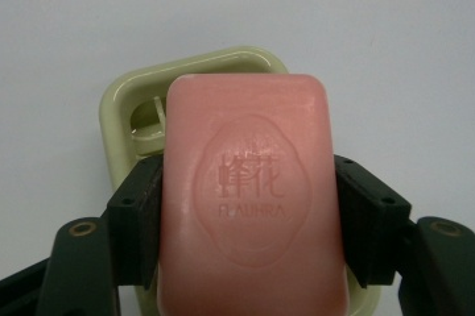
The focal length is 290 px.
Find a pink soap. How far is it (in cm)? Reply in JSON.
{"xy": [251, 257], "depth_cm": 7.0}
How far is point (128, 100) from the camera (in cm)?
12.6
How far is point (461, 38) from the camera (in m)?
0.181
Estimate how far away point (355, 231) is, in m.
0.075
